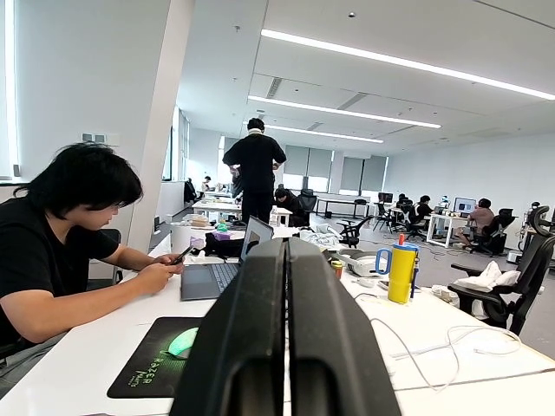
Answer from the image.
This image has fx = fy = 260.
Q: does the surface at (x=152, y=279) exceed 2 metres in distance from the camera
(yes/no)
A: no
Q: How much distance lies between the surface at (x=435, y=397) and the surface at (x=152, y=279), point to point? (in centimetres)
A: 77.3 centimetres
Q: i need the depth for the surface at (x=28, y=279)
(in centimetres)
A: 60.6 centimetres
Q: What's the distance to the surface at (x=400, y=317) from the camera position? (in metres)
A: 0.831 metres
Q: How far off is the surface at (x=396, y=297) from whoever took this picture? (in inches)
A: 37.0 inches
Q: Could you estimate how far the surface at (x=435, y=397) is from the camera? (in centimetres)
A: 50.9 centimetres
